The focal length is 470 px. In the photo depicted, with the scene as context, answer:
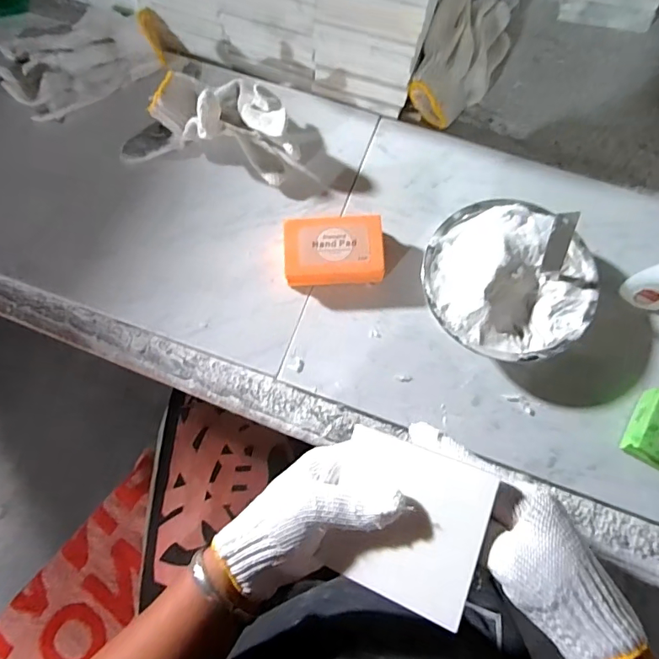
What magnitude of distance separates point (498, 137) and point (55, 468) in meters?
1.31

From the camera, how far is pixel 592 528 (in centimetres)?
41.6

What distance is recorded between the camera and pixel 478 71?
0.52 m

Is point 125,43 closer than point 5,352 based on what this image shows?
Yes

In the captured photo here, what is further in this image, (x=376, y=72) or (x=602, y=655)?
(x=376, y=72)

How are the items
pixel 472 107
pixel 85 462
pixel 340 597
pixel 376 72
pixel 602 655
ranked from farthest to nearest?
1. pixel 85 462
2. pixel 472 107
3. pixel 376 72
4. pixel 340 597
5. pixel 602 655

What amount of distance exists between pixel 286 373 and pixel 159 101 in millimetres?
300

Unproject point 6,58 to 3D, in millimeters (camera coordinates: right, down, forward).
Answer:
(-367, -308, 537)

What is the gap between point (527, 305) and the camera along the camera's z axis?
43.0cm

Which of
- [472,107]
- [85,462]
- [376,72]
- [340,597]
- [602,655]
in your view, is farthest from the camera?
[85,462]

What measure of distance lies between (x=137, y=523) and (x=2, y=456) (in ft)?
2.97

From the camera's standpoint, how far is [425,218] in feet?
1.58

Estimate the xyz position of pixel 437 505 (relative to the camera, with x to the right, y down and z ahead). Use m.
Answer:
(0.071, 0.115, 0.308)

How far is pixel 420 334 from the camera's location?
0.45 meters

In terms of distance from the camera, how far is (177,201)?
496 millimetres

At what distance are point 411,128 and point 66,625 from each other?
2.252 feet

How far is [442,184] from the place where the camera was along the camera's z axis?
0.49 m

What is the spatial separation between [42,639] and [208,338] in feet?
1.36

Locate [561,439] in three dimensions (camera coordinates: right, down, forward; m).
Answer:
(0.208, 0.099, 0.423)

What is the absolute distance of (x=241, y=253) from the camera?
481 mm

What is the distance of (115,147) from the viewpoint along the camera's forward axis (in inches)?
20.20

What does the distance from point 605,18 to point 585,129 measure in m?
0.14

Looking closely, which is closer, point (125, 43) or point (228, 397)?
point (228, 397)
